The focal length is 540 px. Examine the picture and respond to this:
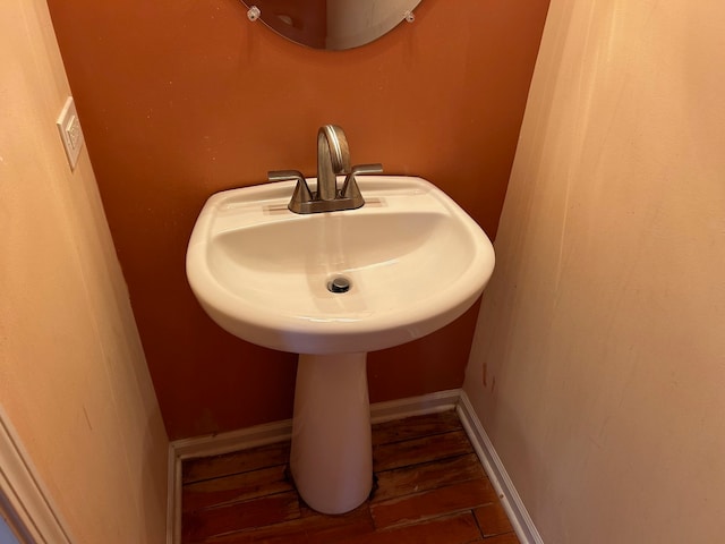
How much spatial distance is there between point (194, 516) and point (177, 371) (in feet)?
1.28

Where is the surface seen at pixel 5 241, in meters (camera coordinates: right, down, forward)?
(-0.40, -0.03, 0.60)

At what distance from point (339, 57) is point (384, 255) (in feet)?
1.34

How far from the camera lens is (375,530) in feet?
4.54

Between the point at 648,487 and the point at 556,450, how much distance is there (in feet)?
0.91

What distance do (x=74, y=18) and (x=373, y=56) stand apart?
1.70ft

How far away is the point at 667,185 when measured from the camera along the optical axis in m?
0.81

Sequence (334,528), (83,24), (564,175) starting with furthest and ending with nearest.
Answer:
(334,528)
(564,175)
(83,24)

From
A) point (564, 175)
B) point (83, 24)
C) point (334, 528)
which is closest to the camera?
point (83, 24)

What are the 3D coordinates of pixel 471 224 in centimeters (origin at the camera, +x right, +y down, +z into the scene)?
(22, -9, 107)

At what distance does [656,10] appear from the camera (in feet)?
2.64

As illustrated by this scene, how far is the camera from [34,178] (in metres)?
0.72

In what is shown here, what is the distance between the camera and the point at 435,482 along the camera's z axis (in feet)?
4.94

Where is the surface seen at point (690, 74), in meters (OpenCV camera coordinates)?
(0.46, -0.27, 0.75)

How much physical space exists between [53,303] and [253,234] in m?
0.40

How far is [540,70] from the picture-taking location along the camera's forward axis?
1.11 metres

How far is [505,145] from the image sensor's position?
1225mm

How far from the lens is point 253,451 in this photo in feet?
5.14

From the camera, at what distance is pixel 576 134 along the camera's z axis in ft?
3.34

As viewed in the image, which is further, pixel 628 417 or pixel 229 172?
pixel 229 172

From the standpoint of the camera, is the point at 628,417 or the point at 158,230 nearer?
the point at 628,417

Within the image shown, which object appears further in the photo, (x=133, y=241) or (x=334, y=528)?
(x=334, y=528)

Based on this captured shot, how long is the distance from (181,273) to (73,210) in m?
0.35
